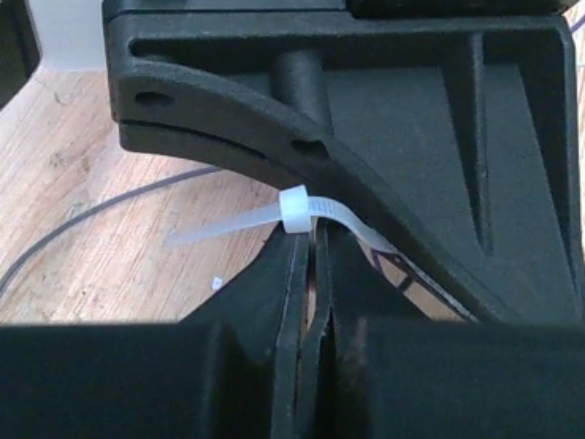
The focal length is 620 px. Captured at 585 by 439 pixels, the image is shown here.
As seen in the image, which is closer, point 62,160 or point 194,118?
point 194,118

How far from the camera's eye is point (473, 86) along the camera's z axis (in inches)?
5.16

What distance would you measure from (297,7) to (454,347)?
0.099 meters

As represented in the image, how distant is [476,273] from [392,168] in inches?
1.13

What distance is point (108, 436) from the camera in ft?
0.106

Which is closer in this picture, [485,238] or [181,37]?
[181,37]

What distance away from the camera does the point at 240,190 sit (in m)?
0.258

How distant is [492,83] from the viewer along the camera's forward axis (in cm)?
14.1

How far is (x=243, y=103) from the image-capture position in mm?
116

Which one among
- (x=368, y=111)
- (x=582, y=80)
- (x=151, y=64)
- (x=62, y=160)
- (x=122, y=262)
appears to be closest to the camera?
(x=151, y=64)

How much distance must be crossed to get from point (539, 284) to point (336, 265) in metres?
0.056

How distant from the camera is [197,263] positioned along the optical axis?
0.249 metres

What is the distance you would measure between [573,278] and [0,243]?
0.840ft

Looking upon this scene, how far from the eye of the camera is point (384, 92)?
0.134m

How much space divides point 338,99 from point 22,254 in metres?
0.211

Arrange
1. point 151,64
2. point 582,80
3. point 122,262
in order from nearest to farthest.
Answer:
point 151,64
point 582,80
point 122,262

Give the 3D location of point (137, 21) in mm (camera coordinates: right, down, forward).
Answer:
(-28, -36, 112)

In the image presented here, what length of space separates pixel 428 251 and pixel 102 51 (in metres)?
0.092

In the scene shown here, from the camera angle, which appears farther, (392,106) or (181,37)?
(392,106)

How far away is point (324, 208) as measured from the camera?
0.136 metres

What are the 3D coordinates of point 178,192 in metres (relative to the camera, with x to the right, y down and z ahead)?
(-0.049, -0.012, 0.271)

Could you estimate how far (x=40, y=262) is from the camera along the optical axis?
11.12 inches

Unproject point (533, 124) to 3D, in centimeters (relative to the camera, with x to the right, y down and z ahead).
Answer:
(5.7, -2.2, 14.3)
